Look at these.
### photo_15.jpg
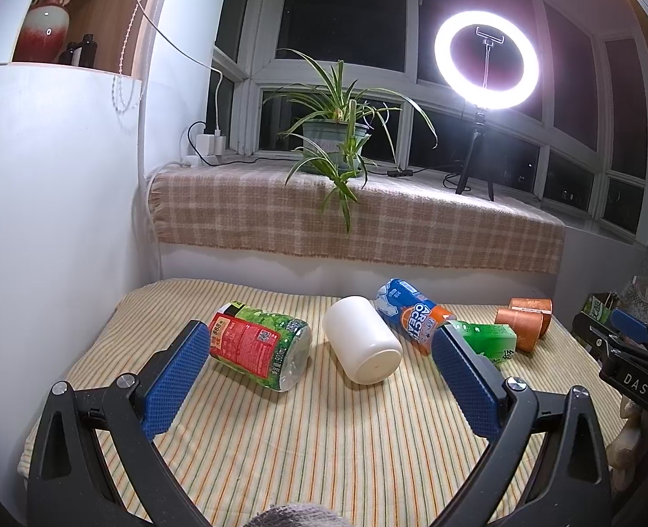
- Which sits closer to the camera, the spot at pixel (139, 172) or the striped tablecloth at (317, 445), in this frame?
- the striped tablecloth at (317, 445)
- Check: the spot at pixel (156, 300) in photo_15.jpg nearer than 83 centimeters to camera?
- yes
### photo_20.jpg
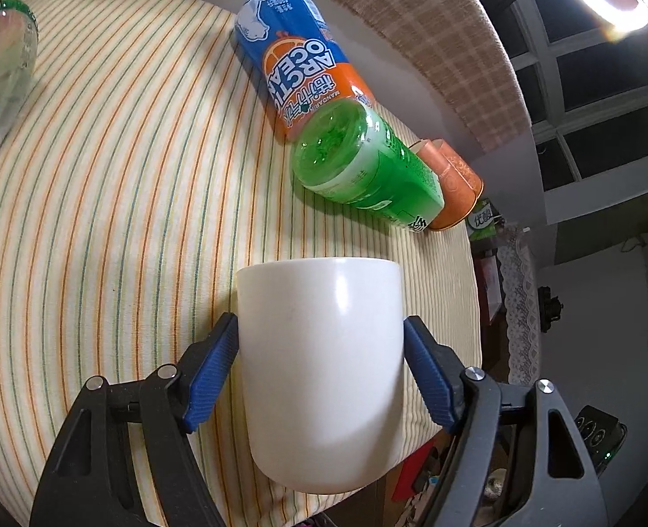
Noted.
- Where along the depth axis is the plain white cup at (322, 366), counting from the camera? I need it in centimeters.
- around 8.2 centimeters
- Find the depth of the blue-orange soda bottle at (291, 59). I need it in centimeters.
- around 13.0 centimeters
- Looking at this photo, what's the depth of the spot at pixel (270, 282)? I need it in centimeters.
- around 8.9 centimeters
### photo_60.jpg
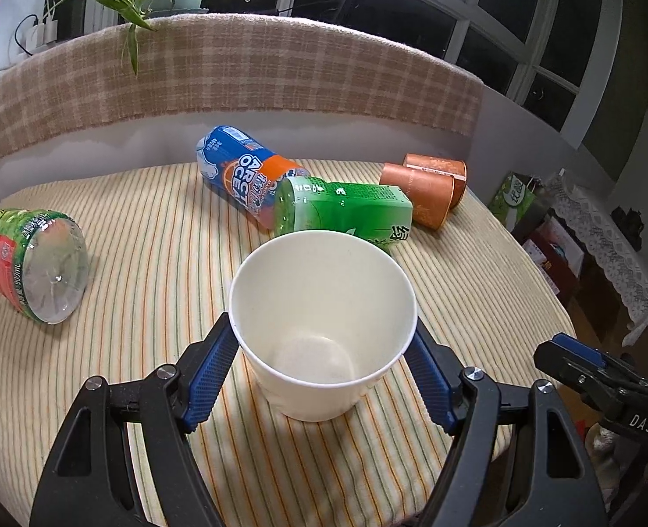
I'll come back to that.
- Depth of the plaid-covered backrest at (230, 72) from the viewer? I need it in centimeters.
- around 25.7 centimeters
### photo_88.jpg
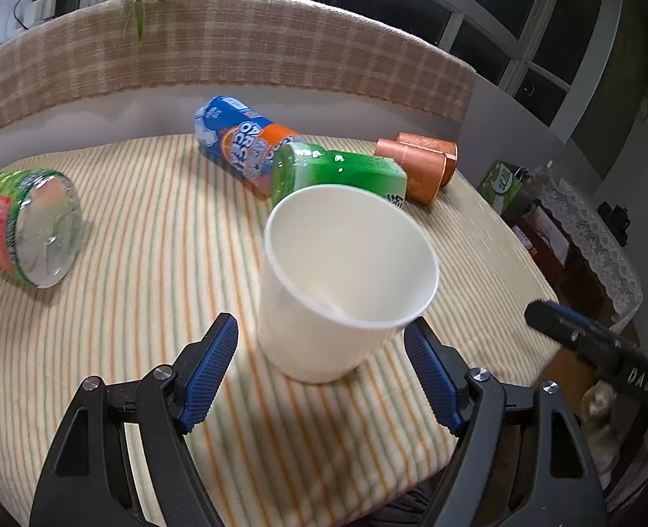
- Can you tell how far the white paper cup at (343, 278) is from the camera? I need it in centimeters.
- around 15.7 centimeters
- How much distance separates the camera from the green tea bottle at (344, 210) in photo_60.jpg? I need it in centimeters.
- around 21.3 centimeters
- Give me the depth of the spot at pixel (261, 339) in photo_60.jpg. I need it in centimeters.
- around 13.5 centimeters
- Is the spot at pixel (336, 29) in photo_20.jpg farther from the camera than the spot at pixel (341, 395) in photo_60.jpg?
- yes
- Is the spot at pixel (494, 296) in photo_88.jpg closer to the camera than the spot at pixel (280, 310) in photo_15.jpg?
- yes
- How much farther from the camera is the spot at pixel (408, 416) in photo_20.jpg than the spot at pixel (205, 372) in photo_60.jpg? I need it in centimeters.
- 14.0 centimeters
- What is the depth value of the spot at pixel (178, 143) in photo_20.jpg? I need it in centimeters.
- around 12.0 centimeters
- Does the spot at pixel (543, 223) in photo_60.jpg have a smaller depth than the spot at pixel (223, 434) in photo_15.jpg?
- no
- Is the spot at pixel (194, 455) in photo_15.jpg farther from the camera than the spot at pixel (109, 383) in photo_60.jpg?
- yes
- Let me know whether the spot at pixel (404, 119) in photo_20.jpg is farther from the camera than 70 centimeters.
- no
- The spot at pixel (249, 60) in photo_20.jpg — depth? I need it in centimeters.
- around 16.3 centimeters
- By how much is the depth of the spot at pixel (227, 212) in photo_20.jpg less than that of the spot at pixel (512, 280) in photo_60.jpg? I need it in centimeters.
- 15.8 centimeters
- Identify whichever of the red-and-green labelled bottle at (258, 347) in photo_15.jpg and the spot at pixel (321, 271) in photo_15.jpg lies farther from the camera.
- the spot at pixel (321, 271) in photo_15.jpg
